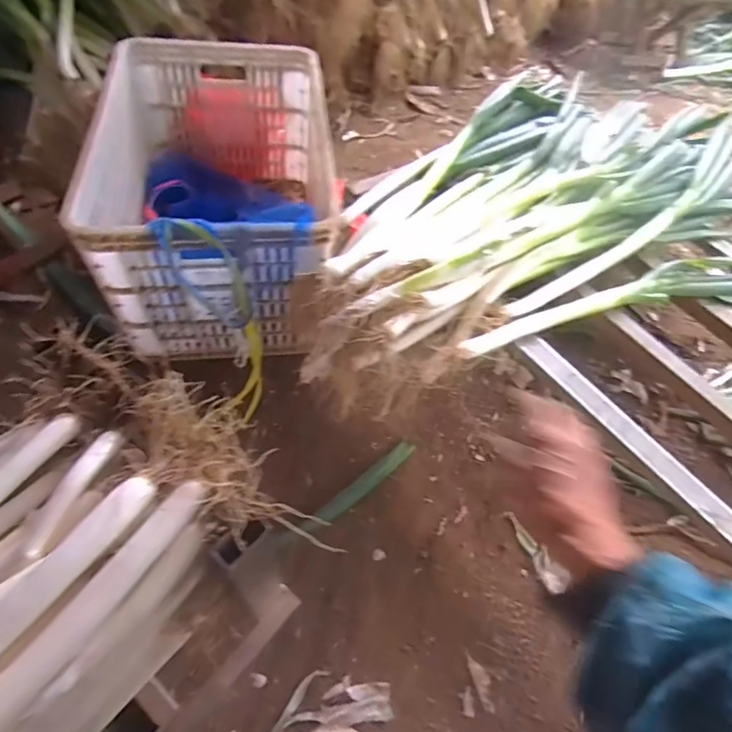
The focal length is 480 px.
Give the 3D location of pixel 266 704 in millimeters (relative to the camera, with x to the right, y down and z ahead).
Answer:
(-124, 422, 597)

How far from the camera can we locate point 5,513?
1.260 ft

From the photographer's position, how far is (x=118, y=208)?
0.79 meters

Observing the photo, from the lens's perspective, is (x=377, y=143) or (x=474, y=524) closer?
(x=474, y=524)

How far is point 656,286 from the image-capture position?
734mm

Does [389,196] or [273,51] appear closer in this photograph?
[389,196]

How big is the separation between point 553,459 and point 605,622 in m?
0.11

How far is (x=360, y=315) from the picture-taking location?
574mm

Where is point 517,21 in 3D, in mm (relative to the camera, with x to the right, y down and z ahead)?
(482, -1099, 1528)

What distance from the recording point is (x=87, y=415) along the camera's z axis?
41.7cm

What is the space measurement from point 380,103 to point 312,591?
1.28 meters

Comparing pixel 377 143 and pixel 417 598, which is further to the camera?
pixel 377 143

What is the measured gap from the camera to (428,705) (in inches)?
24.10

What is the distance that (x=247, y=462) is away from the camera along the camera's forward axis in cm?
38.3

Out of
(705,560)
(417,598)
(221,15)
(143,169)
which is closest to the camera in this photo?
(417,598)

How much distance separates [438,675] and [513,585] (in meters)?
0.16

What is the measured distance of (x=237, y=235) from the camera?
634 millimetres

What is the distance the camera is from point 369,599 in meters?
0.67

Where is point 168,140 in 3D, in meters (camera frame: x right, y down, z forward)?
(-0.419, -0.479, 1.018)

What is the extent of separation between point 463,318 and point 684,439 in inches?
20.73

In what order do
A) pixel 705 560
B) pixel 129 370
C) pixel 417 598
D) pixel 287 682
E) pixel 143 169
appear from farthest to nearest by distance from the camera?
pixel 143 169 > pixel 705 560 > pixel 417 598 > pixel 287 682 > pixel 129 370

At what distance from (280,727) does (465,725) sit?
231mm

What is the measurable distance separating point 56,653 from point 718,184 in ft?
3.62
